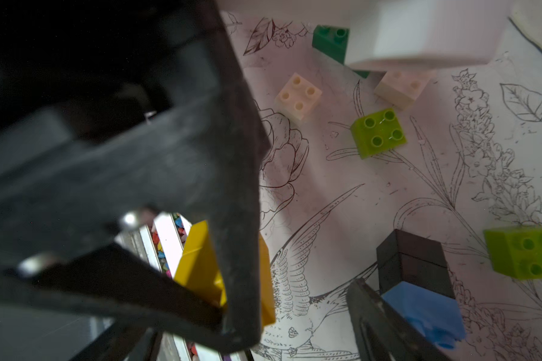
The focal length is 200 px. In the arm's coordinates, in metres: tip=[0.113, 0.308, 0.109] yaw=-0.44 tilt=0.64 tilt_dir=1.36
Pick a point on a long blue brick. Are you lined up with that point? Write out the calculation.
Long blue brick: pixel (427, 308)
Going straight down, the gripper lands at: (259, 292)
Offset right in the image ≈ 0.095 m
Offset up in the image ≈ -0.018 m
Image right, in the arm's axes = (cos(yaw), sin(yaw)) = (cos(-0.44), sin(-0.44)) = (0.905, -0.426)
Image up, in the arm's axes = (-sin(yaw), cos(yaw)) = (0.426, 0.905)
Move = offset right × image right + offset up × image up = 0.095 × (0.905, -0.426) + (-0.018) × (0.426, 0.905) = (0.078, -0.057) m
New position = tip + move = (0.113, 0.308) + (0.078, -0.057) = (0.191, 0.251) m
Distance to move = √(0.078² + (-0.057)²) = 0.097 m
Lined up (within 0.02 m)? 0.097 ≥ 0.02, so no
